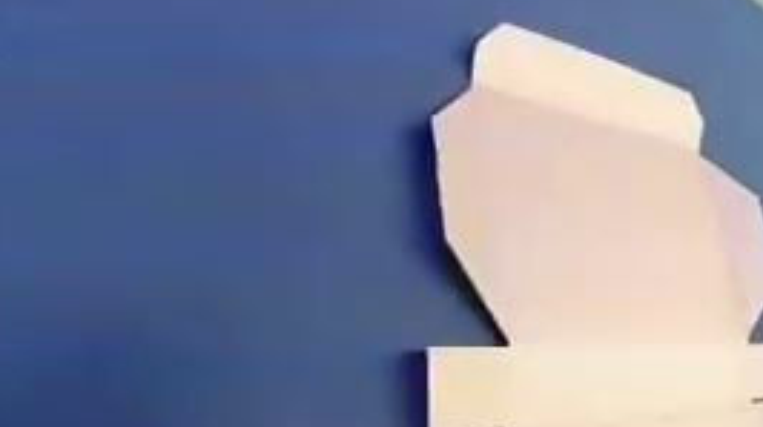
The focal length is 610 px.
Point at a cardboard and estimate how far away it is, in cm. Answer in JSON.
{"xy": [557, 385], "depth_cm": 27.2}
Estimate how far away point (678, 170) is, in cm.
37.4
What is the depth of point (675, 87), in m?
0.41
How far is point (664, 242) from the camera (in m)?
0.34
